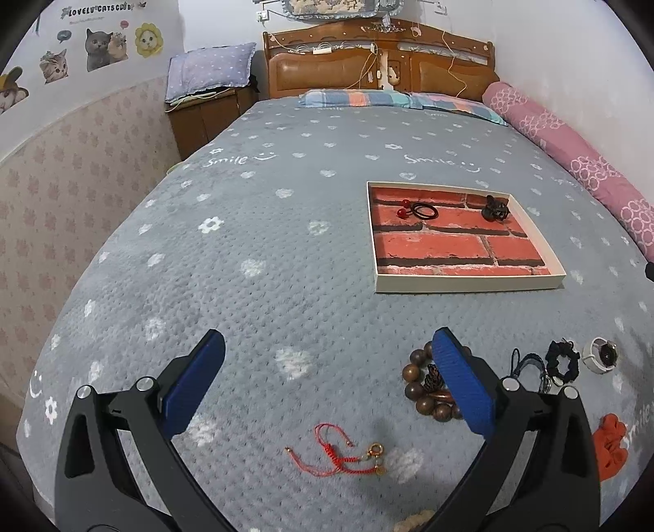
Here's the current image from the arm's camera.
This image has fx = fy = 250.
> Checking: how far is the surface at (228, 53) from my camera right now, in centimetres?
It's about 123.3 cm away.
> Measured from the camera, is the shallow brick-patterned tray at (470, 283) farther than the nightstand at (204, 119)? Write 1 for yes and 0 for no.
0
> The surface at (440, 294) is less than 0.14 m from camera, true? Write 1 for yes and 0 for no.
0
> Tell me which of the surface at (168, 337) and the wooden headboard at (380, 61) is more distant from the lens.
I'd go with the wooden headboard at (380, 61).
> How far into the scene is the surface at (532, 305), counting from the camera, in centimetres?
Roughly 28.0 cm from the viewpoint.
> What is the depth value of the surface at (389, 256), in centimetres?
36.6 cm.
